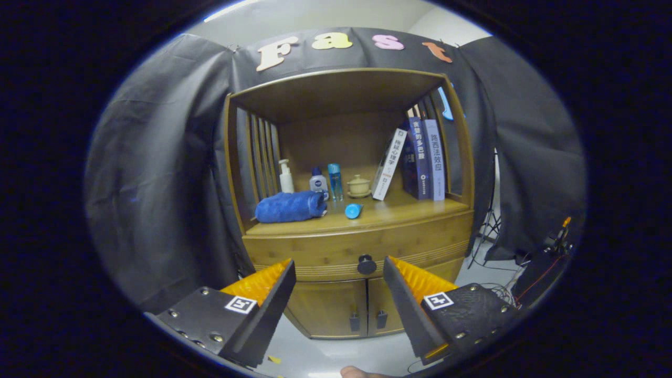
Depth to the dark round knob at pixel (366, 264), please. In cm, please.
27.5

camera distance: the small blue cup at pixel (353, 210) less than the lidded ceramic cup at pixel (359, 186)?
Yes

Can you tell how far the countertop at pixel (399, 211) is from the camera, in cm?
38.4

Estimate the camera's range to the rolled blue towel at pixel (290, 206). In cm, please.
38.7

How far is the rolled blue towel at pixel (290, 206) away from the white pump bottle at pixel (285, 177), in cm?
21.9

Need depth of the white pump bottle at pixel (285, 177) from the camera. In cm, please.
56.6

Pixel (369, 240) vs pixel (346, 172), which is nearer the lens?
pixel (369, 240)

